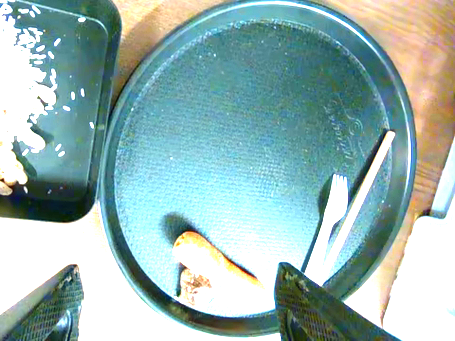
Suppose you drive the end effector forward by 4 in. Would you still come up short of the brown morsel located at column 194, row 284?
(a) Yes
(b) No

a

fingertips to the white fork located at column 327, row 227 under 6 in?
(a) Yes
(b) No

b

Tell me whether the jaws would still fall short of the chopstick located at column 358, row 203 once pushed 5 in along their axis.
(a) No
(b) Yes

b

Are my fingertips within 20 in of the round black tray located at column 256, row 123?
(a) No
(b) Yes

b

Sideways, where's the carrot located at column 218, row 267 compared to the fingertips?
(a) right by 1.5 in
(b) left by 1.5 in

a

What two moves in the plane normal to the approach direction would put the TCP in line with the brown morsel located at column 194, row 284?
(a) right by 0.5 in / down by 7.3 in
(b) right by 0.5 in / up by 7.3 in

a

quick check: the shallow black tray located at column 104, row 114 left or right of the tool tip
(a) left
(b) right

a

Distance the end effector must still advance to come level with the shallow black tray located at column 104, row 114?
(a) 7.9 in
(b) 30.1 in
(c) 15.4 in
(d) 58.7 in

a

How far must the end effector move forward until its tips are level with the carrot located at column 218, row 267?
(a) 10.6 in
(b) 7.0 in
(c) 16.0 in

b

